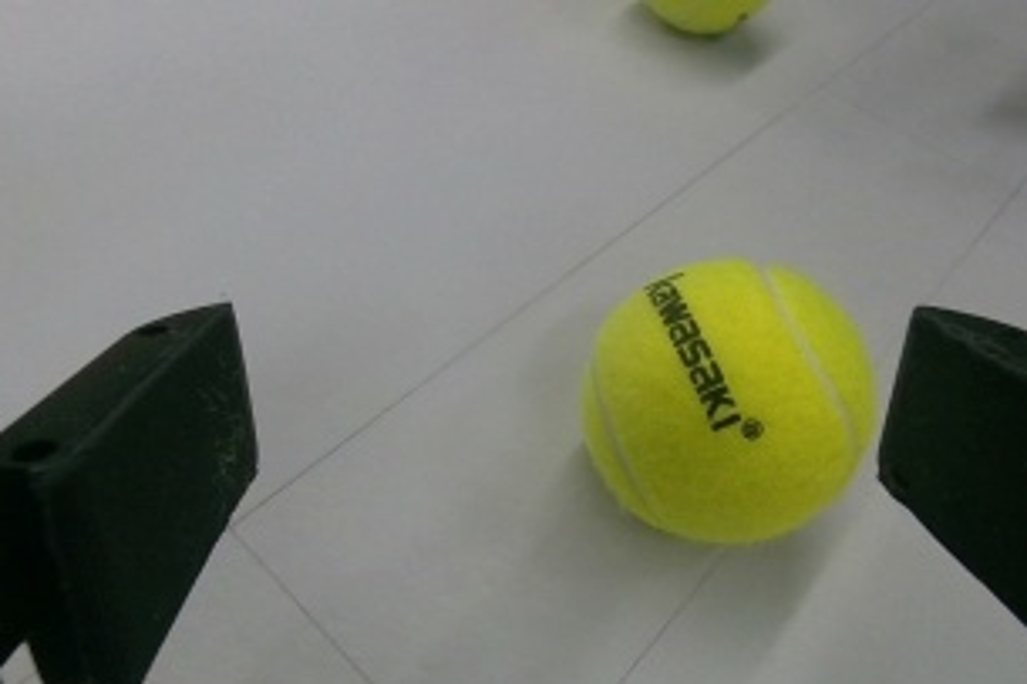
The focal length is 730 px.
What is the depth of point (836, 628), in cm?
18.0
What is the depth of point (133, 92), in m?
0.266
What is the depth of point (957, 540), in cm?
8.3
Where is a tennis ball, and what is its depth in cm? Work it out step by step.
Pixel: (729, 392)
Edges: (584, 400), (873, 400)
Size in pixels = 873 - 584 = 289 px
Physical size ~ 6.2 cm
Depth = focal length * physical size / size in pixels = 730 * 6.2 / 289 = 15.7 cm
